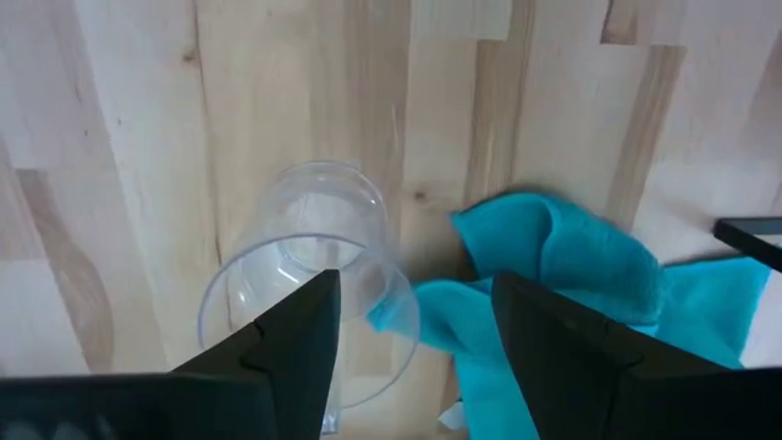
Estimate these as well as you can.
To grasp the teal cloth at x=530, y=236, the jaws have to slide right.
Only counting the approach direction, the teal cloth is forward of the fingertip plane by ten centimetres.
